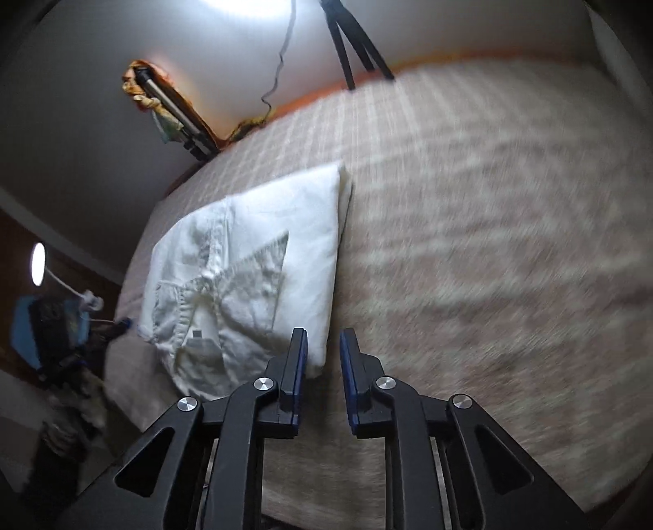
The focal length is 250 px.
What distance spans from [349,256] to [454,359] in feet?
0.36

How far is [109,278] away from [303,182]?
5.927 feet

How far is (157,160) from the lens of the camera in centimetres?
57.4

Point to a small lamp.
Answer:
(38, 262)

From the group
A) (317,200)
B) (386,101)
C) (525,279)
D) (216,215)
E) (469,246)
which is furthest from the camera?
(386,101)

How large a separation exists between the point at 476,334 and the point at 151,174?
34.43 inches

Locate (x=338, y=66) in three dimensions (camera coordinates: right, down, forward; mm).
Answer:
(34, -397, 367)

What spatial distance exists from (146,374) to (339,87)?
0.59 meters

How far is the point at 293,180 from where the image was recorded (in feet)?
0.74

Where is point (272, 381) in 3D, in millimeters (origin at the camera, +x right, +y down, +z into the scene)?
(-17, 38, 79)

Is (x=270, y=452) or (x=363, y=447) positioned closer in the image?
(x=363, y=447)

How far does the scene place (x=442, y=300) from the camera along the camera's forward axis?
147mm

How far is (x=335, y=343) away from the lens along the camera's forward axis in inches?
6.80

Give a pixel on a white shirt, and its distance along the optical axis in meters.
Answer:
(253, 268), 0.172 meters

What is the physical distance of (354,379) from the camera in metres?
0.08

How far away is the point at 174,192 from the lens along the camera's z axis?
1.898ft

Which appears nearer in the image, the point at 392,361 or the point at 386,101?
the point at 392,361

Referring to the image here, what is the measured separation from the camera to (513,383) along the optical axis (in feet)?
0.34

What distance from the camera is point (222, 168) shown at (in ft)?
1.45
